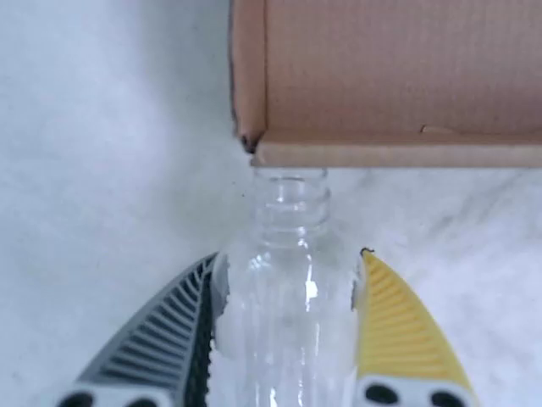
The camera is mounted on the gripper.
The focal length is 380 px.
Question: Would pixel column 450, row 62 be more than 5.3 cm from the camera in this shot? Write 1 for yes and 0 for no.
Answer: 1

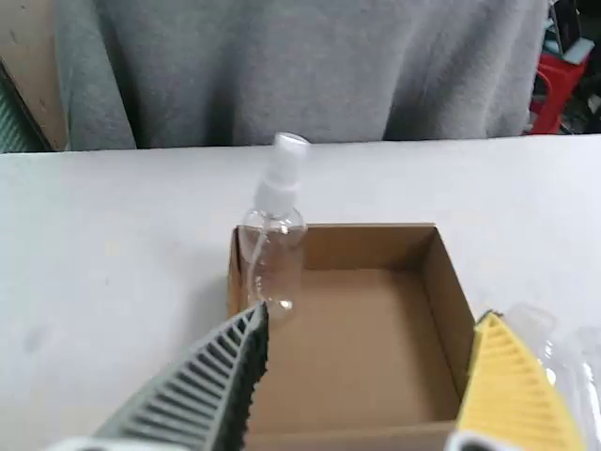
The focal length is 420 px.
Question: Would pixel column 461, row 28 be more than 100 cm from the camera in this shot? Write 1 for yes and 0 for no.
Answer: 0

